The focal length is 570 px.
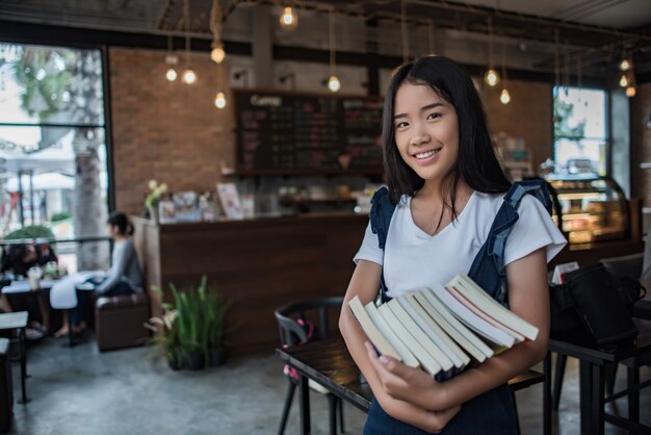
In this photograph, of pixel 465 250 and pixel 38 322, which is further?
pixel 38 322

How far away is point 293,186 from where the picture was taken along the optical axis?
7539 millimetres

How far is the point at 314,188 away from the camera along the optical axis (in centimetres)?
758

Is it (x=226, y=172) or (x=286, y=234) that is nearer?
(x=286, y=234)

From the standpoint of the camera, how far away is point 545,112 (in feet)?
31.5

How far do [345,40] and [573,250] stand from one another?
14.3 feet

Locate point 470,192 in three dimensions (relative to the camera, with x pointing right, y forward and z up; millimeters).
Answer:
(291, 1138, 51)

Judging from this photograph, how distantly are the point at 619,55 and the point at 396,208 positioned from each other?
949 cm

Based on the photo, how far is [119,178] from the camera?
643cm

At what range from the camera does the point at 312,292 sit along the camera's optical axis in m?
5.12

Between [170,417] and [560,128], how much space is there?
28.5 feet

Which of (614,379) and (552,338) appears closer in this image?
(552,338)

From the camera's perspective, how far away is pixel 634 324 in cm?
229

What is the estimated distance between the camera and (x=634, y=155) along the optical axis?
10344 mm

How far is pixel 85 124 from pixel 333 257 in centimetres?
338

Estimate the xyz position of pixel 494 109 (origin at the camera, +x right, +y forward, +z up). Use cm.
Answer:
(269, 905, 172)

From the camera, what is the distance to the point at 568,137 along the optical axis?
1005 cm

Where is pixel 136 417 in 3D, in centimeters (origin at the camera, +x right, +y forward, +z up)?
(-117, 351, -124)

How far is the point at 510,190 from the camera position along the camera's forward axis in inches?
41.8

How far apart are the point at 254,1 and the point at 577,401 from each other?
14.4 feet

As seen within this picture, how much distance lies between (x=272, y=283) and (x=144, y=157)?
261 centimetres

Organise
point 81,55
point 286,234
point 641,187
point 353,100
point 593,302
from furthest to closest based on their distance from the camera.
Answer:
1. point 641,187
2. point 353,100
3. point 81,55
4. point 286,234
5. point 593,302

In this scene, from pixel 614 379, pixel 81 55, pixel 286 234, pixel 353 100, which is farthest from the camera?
pixel 353 100
